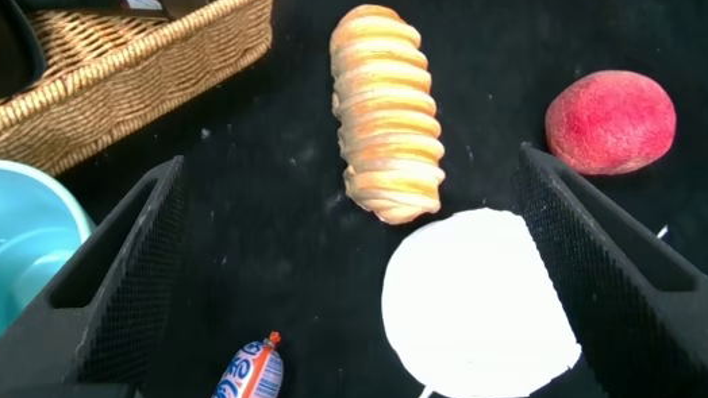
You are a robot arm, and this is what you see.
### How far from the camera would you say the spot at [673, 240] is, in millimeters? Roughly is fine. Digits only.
323

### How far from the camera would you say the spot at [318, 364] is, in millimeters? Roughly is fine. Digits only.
237

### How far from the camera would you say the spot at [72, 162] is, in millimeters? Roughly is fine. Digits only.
231

